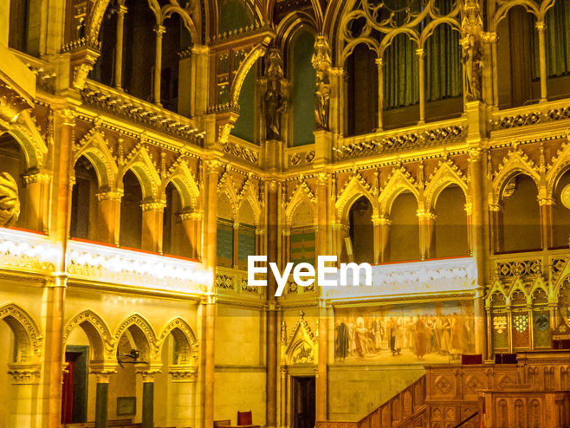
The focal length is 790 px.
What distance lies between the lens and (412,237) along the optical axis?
825 inches

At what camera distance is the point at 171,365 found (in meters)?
20.0

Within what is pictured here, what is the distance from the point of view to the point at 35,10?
1788 centimetres

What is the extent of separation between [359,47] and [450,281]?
25.7 ft

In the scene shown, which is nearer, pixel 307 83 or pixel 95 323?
pixel 95 323

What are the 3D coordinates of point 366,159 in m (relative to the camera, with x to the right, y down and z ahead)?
(2.23, -1.46, 21.31)

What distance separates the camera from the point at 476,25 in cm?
1969

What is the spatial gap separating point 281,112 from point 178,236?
462 centimetres

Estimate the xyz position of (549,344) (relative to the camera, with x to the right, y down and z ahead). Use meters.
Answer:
(6.10, 3.00, 17.42)

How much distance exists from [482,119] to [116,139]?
8825 mm

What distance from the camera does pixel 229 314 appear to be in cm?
2112

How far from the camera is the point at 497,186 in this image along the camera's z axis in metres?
19.2

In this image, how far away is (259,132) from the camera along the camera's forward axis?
23.1 meters

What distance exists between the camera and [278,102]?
22.7m

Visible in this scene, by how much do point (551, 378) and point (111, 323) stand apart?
9.79 meters

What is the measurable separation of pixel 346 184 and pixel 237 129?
11.4 ft

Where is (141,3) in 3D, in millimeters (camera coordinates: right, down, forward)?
(-3609, -5382, 21248)

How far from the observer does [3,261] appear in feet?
52.2

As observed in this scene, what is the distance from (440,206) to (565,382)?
25.8 feet

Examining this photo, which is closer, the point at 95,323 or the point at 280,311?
the point at 95,323

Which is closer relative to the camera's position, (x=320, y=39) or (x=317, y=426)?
(x=317, y=426)
